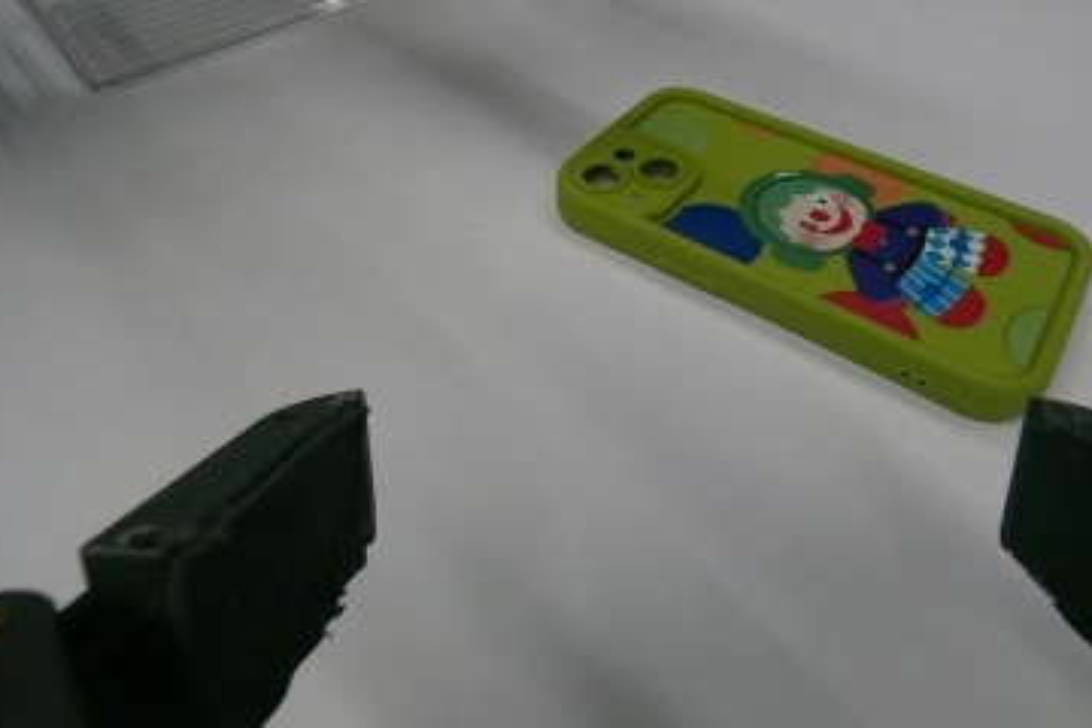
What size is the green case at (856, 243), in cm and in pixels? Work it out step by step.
Real span ≈ 14.9 cm
Edges: (611, 128), (1064, 342)
Span in pixels = √((1064 - 611)² + (342 - 128)²) = 501 px
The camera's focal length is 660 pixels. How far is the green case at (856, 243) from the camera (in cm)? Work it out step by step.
Distance from the camera = focal length · real span / span in pixels = 660 · 14.9 / 501 = 19.6 cm
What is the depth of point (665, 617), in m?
0.138
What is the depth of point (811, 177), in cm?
20.9
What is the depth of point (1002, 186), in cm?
22.4
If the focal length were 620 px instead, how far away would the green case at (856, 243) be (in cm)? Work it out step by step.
Distance from the camera = focal length · real span / span in pixels = 620 · 14.9 / 501 = 18.4 cm
